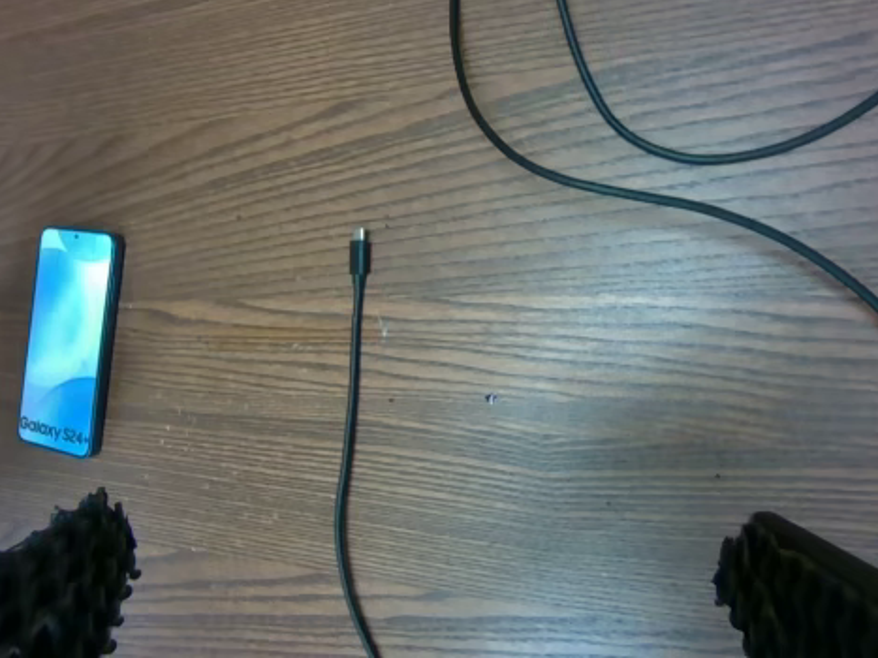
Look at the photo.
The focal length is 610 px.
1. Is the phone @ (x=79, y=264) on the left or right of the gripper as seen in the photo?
left
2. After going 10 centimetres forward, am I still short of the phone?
yes
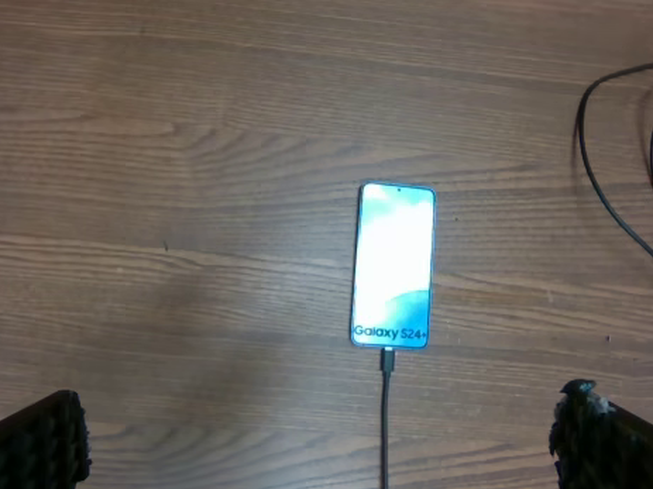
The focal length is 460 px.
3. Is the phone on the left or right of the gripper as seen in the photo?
right
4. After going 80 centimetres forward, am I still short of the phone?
no
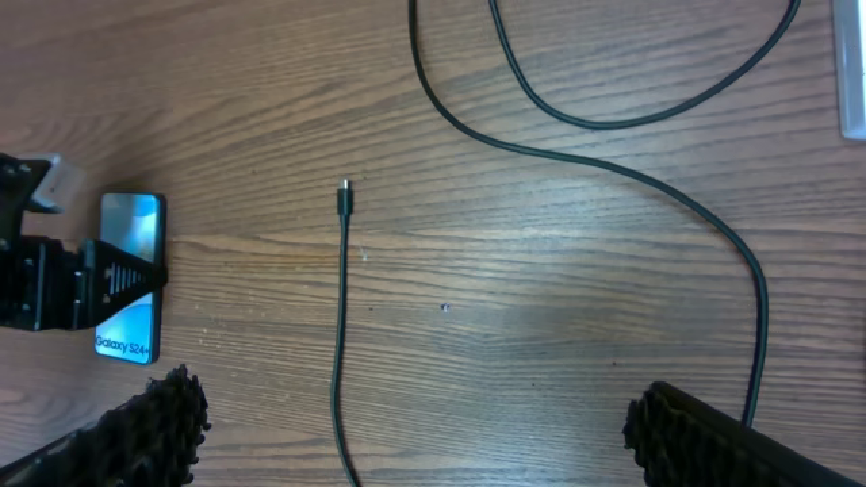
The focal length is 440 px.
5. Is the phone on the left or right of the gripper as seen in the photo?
left
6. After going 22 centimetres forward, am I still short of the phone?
yes
